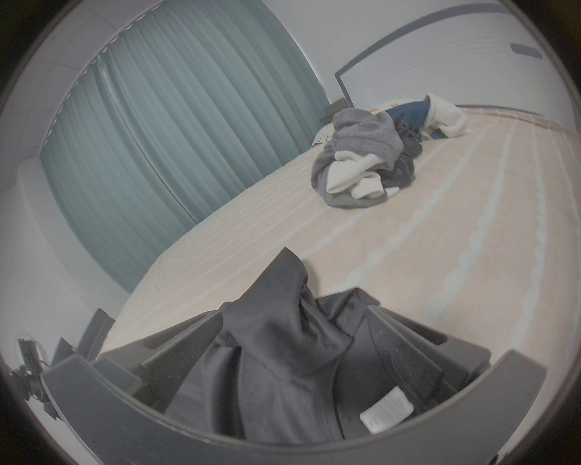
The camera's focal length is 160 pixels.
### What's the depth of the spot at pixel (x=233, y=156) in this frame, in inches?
It's about 48.8 in away.

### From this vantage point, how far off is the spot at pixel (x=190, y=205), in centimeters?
131.6 cm, roughly.

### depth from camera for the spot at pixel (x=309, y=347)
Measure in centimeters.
Maybe 10.7 cm.

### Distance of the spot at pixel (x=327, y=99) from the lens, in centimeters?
Somewhere near 120.0 cm.

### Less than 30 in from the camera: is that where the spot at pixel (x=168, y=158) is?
No

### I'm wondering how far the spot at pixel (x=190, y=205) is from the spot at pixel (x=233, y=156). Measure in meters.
~0.605 m

